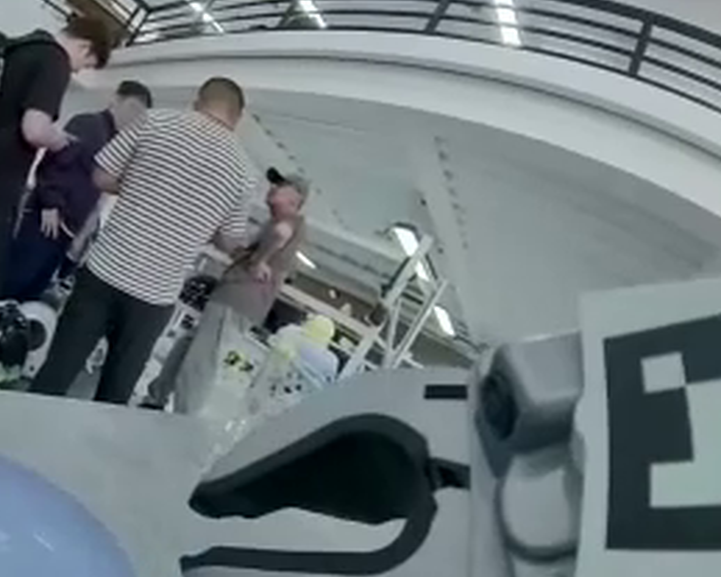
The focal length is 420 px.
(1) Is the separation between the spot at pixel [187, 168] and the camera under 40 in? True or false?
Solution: False.
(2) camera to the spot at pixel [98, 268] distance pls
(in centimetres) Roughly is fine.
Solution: Roughly 123 cm.
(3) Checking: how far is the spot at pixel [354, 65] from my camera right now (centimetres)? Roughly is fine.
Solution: Roughly 271 cm.
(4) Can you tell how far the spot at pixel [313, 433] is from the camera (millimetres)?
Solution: Roughly 144 mm.
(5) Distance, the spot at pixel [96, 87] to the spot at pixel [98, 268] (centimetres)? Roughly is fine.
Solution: Roughly 405 cm.
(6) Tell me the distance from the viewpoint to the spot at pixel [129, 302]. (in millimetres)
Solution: Roughly 1285 mm.
